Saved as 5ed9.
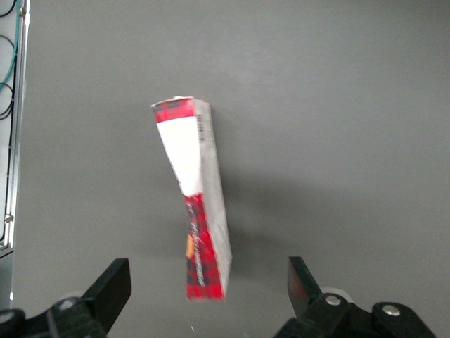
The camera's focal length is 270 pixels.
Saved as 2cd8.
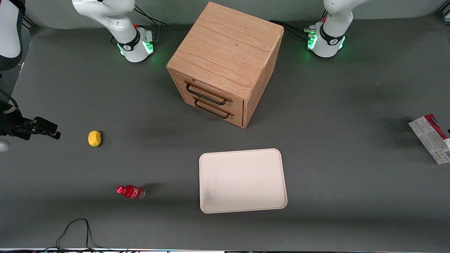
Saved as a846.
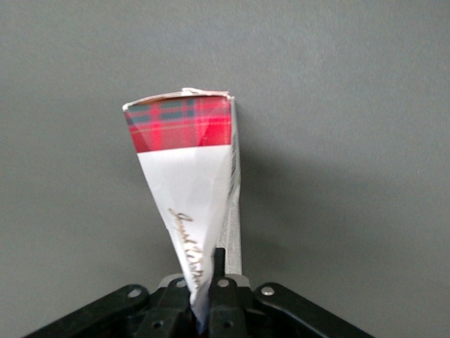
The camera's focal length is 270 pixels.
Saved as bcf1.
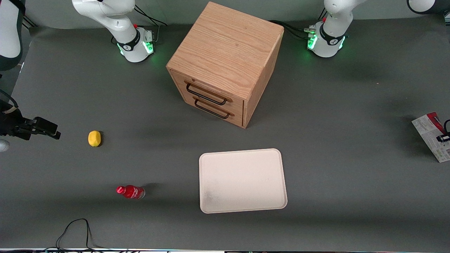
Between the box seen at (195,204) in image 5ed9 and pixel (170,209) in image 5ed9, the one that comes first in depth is the box seen at (195,204) in image 5ed9.
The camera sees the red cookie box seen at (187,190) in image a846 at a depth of 10.8 centimeters.
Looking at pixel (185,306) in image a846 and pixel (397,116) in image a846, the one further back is pixel (397,116) in image a846.
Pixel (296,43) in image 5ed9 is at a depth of 33.1 centimeters.
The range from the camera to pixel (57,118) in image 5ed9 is 38.8 centimeters.
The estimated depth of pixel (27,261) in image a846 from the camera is 25.3 centimeters.
